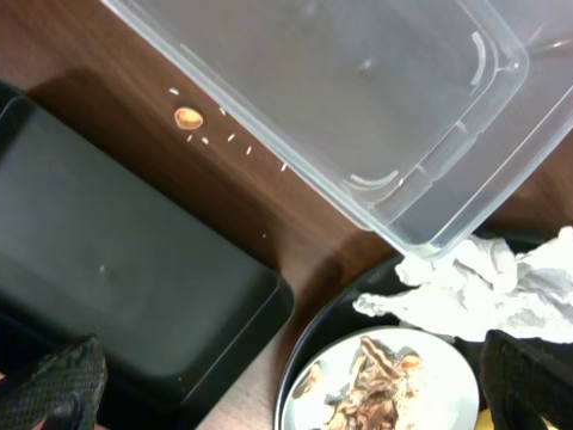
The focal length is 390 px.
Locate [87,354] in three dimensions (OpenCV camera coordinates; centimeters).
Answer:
(-4.5, 3.2, 8.9)

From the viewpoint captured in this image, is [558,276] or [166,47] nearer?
[166,47]

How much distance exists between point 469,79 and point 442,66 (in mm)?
26

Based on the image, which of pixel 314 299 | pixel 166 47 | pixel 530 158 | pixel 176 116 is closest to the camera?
pixel 530 158

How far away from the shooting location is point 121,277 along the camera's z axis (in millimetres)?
325

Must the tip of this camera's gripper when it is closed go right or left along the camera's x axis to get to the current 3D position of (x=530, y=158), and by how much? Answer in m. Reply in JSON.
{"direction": "right", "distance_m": 0.144}

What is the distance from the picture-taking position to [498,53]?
0.990 ft

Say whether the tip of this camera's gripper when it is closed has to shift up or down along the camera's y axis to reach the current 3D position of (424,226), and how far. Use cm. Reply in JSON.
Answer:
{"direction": "up", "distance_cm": 2.6}

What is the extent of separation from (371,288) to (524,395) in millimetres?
258

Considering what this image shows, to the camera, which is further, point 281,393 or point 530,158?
point 281,393

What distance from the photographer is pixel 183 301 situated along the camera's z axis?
0.335m

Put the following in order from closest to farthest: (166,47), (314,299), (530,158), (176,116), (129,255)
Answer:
(530,158), (166,47), (176,116), (129,255), (314,299)

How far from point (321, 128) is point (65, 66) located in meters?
0.196

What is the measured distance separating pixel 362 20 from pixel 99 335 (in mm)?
336

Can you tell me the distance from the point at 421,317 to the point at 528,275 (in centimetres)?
10.0

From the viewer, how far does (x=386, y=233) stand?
0.230 m

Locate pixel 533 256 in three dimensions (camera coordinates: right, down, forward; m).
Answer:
(0.212, 0.035, 0.325)

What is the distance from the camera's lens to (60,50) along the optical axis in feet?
0.931

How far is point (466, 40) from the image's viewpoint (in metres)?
0.300

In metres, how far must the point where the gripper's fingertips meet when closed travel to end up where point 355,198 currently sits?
0.236

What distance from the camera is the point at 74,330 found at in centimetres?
33.4

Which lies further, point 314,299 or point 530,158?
point 314,299

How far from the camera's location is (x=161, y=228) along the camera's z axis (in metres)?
0.318

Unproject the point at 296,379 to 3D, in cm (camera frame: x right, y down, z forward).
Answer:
(0.9, 14.6, 34.2)

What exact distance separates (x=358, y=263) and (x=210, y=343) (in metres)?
0.150

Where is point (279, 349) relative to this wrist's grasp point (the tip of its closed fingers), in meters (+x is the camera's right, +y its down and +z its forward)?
(-0.007, 0.089, 0.259)

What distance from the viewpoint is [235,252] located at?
0.328 meters
